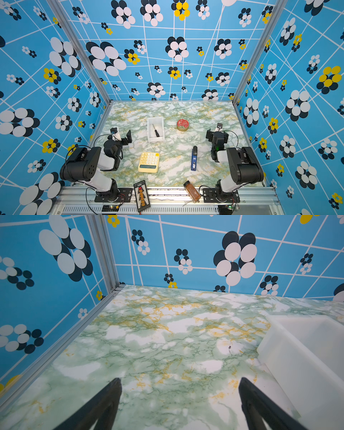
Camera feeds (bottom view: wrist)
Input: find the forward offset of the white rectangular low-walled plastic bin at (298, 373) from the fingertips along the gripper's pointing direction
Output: 5.1 centimetres
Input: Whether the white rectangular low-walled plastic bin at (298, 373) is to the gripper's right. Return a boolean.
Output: True
